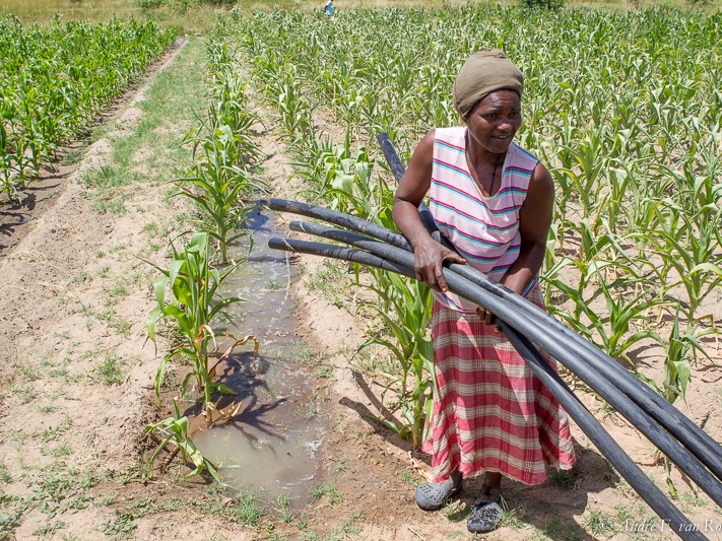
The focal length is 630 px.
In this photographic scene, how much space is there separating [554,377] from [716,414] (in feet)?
5.85

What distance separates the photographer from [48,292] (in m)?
4.13

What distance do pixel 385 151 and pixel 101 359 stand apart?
80.8 inches

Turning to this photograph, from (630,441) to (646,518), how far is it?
18.1 inches

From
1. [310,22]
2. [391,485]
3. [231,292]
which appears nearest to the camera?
[391,485]

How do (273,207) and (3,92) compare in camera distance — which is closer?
(273,207)

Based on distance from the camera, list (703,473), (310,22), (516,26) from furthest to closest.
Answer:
(310,22)
(516,26)
(703,473)

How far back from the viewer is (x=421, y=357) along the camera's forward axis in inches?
98.7

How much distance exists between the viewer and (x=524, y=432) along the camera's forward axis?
2.07 m

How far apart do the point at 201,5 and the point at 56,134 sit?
2435 centimetres

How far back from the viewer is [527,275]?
1.84 meters

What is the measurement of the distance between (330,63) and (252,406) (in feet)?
24.6

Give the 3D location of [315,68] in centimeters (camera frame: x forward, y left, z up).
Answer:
(914, 66, 292)

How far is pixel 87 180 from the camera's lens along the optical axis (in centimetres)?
608

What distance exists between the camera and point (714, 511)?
226 cm

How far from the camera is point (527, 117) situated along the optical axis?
6362 mm

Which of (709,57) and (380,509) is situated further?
(709,57)

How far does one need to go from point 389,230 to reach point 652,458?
152cm

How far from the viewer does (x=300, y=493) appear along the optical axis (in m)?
2.59

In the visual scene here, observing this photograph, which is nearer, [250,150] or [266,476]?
[266,476]

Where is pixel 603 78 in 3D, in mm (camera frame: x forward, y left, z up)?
(7279, -2793, 2209)

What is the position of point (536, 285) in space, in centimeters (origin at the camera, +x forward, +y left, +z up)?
(201, -56, -5)

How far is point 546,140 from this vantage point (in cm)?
461
